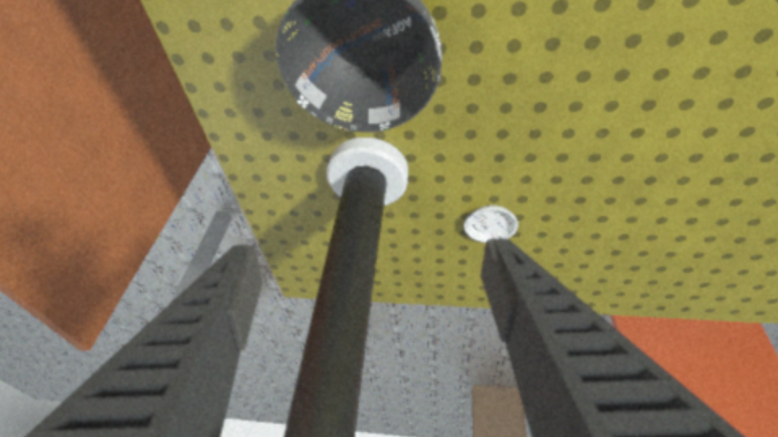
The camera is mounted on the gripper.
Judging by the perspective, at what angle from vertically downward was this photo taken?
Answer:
Approx. 49 degrees
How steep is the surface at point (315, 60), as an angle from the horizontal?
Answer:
Approx. 62 degrees
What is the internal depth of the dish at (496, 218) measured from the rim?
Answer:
Approx. 0.8 cm
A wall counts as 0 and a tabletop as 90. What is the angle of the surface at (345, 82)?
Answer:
Approx. 30 degrees
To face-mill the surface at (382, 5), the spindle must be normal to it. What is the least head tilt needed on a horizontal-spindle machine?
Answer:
Approx. 90 degrees
